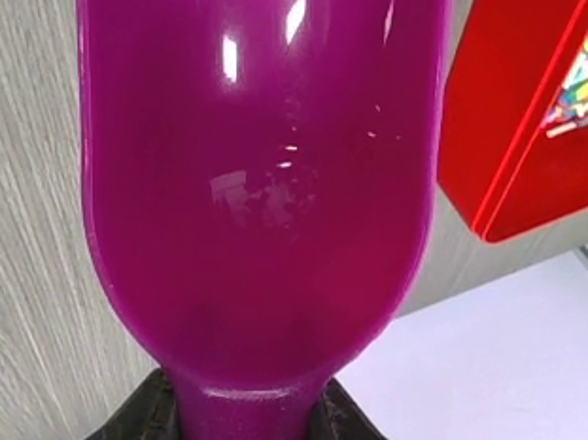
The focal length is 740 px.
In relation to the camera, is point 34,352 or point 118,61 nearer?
point 118,61

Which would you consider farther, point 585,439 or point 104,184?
point 585,439

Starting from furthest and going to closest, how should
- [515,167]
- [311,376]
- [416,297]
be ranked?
[416,297] → [515,167] → [311,376]

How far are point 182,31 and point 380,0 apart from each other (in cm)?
3.2

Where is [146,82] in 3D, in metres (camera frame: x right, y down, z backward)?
(-0.024, -0.022, -0.120)

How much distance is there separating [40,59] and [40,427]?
12.28 inches

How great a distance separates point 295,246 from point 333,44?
0.033 meters

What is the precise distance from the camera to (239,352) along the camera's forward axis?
0.383ft

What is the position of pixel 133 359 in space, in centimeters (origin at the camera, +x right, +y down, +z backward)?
(-10.3, 8.9, -46.4)

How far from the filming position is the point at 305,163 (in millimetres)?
125

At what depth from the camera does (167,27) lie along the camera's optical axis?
0.390 ft

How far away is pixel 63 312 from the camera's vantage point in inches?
15.11

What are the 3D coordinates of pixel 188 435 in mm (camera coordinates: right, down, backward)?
(-17, 35, -118)

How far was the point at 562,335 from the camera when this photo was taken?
2.245 feet

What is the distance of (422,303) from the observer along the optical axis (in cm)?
62.3

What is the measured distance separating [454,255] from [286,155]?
462 mm

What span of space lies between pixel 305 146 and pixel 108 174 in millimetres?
33

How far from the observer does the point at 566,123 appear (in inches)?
17.93

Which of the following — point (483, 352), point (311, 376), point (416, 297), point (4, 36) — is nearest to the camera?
point (311, 376)

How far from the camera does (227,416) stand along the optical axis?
0.116m

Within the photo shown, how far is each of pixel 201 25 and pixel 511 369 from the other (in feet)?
1.961

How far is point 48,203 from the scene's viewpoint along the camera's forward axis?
0.310m

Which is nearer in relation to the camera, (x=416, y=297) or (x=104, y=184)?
(x=104, y=184)
